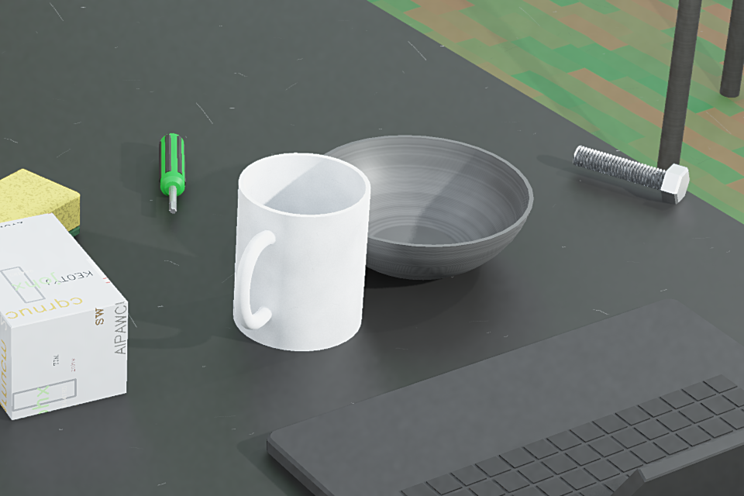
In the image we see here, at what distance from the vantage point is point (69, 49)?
2.13 m

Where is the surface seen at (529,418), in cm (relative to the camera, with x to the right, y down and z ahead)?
(10.1, 10.9, 169.0)

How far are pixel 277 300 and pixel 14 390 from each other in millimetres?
193

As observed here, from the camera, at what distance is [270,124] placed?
2044 millimetres

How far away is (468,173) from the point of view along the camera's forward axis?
1.92 metres

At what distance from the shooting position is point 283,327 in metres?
1.76

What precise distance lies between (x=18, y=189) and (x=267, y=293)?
22.6 cm

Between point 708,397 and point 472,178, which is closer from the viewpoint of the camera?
point 708,397

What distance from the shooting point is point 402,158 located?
1.93 meters

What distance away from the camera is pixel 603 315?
1.83 m

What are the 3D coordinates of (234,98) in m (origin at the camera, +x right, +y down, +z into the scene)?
(-0.109, -0.119, 2.079)

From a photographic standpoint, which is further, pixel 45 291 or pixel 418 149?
pixel 418 149

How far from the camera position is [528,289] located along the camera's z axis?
1853mm

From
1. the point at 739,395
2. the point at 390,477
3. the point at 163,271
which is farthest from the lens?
the point at 163,271

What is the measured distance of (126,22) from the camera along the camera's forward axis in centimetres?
218.6

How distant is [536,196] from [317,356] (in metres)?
0.29

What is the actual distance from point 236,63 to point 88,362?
1.676 feet
